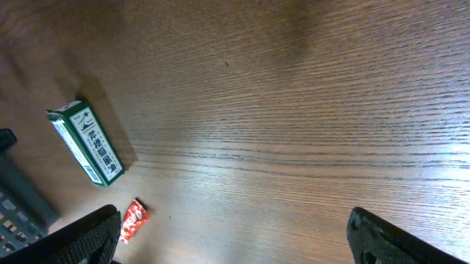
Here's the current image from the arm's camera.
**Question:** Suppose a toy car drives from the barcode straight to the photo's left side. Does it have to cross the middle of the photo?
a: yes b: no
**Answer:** b

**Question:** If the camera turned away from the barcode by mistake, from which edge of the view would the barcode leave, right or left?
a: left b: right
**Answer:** a

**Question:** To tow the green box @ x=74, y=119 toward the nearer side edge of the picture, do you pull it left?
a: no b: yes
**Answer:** b

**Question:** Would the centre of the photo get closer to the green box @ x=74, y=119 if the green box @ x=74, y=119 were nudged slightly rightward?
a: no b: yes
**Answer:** b

